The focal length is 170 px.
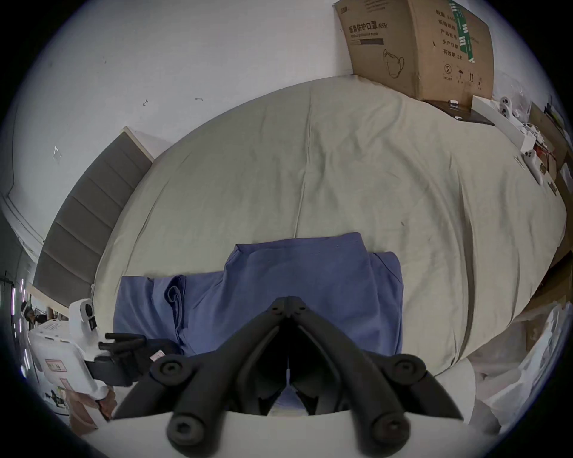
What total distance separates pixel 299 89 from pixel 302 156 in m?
0.624

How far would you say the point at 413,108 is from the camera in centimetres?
30.3

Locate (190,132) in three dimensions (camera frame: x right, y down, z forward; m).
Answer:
(-0.648, -0.654, 0.902)

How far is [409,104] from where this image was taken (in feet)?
1.049

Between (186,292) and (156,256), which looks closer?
(186,292)

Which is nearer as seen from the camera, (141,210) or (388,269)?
(388,269)

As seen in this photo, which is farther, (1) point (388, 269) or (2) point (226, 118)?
(2) point (226, 118)

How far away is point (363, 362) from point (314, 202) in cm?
20.4

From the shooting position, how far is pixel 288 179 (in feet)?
0.897

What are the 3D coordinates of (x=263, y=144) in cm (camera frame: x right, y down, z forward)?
(-5.6, -20.3, 37.4)

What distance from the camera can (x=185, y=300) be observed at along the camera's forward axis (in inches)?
8.01

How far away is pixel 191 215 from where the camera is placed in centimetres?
31.7

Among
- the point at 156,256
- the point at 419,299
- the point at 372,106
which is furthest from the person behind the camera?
the point at 372,106

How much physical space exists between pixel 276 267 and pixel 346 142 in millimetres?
262

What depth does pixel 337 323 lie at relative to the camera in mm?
134

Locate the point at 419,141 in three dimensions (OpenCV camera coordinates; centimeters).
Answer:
(25.6, -16.9, 23.2)

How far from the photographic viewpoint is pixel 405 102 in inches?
13.05

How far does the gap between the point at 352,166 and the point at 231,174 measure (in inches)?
9.74

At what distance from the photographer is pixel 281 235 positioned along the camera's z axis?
0.718 feet

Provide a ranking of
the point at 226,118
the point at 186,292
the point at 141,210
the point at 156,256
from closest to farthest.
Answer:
the point at 186,292 < the point at 156,256 < the point at 141,210 < the point at 226,118

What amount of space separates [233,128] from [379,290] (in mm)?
655

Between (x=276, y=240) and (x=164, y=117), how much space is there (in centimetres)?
123.0

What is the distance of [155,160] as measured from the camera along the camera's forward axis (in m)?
0.908
